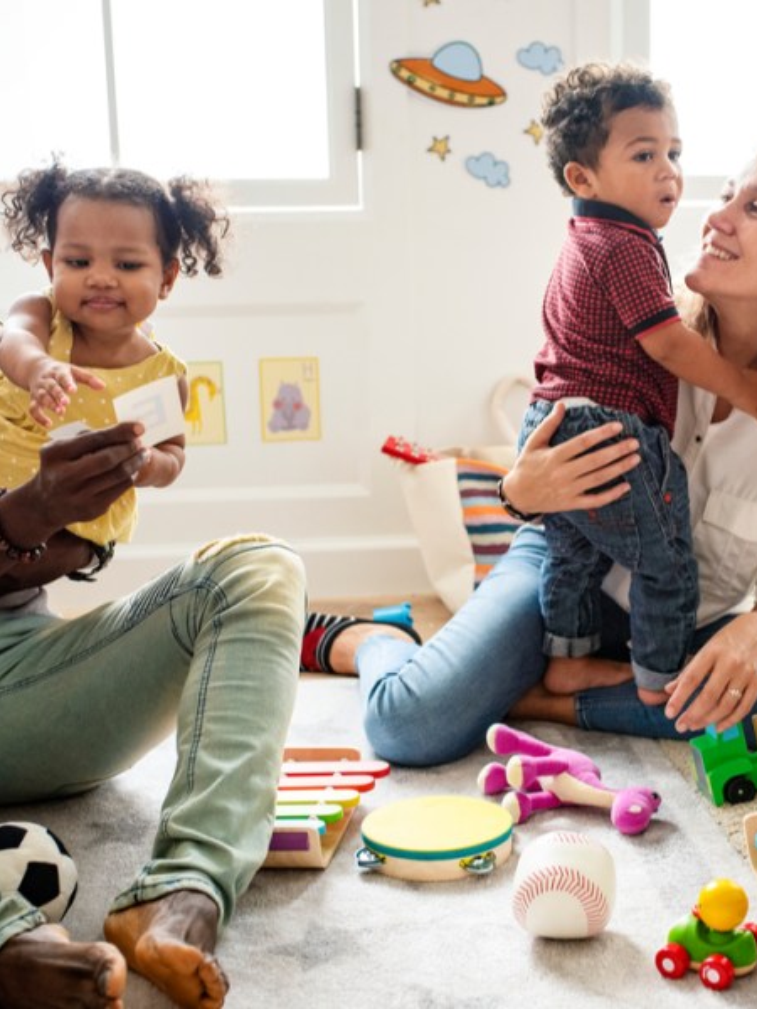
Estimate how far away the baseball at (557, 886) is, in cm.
146.0
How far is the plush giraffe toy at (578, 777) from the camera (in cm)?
184.0
